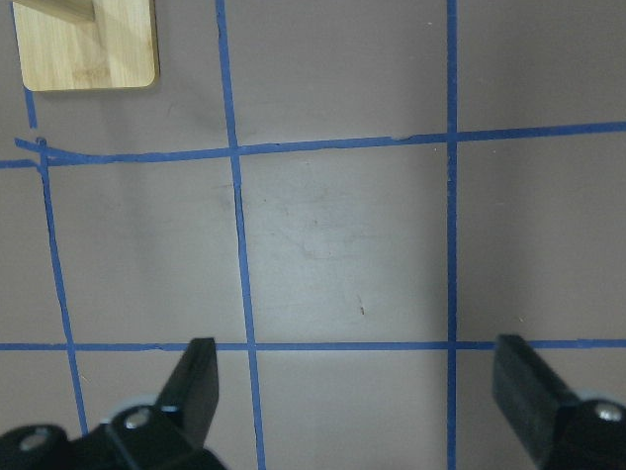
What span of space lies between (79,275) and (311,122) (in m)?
0.334

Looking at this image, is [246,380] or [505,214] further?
[246,380]

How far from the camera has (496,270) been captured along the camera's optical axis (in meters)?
0.498

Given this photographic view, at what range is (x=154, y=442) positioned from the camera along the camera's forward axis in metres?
0.094

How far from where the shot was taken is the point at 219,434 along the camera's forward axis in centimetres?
56.3

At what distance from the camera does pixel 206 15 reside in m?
0.492

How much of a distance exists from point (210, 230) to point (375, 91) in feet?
0.787

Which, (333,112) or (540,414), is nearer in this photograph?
(540,414)

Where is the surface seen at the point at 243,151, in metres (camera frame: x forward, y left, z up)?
(0.511, 0.077, 0.093)

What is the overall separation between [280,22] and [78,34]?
22.2cm

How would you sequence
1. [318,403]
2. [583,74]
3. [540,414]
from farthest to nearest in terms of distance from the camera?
[318,403]
[583,74]
[540,414]

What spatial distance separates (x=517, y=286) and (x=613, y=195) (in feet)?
0.451

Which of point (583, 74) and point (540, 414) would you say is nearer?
point (540, 414)

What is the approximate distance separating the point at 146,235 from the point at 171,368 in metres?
0.163

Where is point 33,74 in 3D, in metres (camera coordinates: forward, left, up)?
(0.514, 0.314, 0.180)

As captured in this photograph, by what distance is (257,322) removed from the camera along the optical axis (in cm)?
53.8

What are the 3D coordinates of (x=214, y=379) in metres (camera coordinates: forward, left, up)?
(0.140, 0.030, -0.044)

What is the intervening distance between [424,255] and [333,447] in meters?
0.256

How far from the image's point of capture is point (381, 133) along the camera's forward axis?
490 millimetres

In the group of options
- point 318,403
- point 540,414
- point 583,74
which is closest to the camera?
point 540,414

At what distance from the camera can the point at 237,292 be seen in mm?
536

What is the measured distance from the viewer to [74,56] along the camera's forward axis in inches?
19.87

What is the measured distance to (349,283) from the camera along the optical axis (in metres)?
0.519
